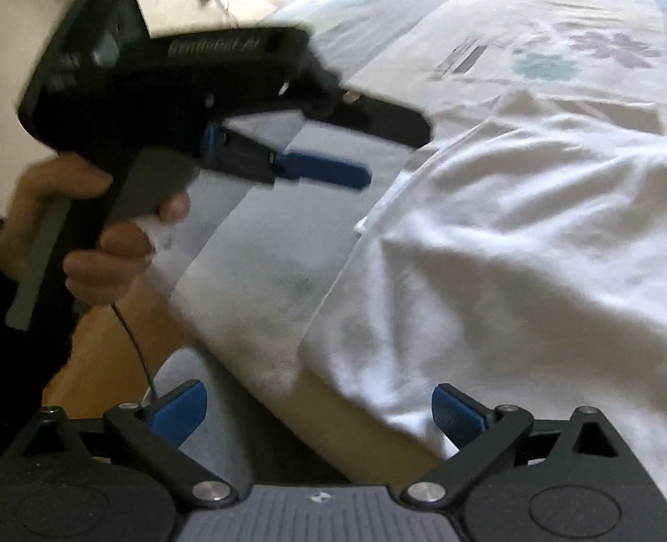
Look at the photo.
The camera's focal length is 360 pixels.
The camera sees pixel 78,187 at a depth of 0.136 m.
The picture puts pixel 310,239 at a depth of 0.260 m.
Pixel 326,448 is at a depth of 0.170 m.
